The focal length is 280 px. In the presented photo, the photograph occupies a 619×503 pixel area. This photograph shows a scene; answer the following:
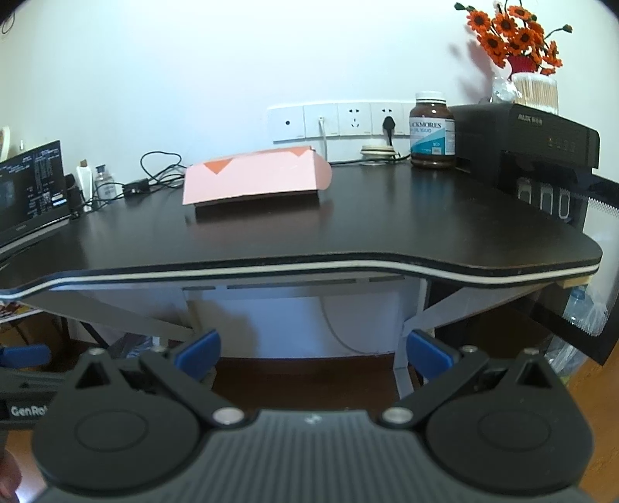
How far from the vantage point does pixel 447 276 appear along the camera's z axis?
17.0cm

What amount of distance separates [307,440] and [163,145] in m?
0.877

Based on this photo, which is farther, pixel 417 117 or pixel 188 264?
pixel 417 117

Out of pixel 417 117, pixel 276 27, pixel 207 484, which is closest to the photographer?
pixel 207 484

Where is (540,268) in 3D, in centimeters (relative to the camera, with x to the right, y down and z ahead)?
(16.2, 0.3, 15.4)

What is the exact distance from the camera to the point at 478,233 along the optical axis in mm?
208

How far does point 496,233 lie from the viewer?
206 mm

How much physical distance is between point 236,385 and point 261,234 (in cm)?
90.6

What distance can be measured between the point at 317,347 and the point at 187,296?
49.5 centimetres

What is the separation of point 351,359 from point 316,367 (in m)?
0.137

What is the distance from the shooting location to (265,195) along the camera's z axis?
0.364 m

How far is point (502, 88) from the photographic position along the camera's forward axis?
0.328 meters

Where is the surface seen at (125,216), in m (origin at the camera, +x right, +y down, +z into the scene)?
(-0.314, -0.081, 0.405)

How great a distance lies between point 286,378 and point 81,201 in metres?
0.949

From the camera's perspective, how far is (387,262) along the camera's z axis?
0.620 ft

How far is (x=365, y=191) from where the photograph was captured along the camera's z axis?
1.200ft

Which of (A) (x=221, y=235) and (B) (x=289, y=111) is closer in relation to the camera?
(A) (x=221, y=235)

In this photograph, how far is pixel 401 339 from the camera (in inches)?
36.92

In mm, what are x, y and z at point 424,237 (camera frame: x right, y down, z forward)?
(88, -20, 209)

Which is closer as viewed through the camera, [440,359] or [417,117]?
[440,359]

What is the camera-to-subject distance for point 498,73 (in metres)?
0.562

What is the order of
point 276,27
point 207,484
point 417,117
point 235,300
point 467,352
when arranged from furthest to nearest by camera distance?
point 235,300
point 276,27
point 417,117
point 467,352
point 207,484

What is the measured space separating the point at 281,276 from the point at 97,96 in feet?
3.252
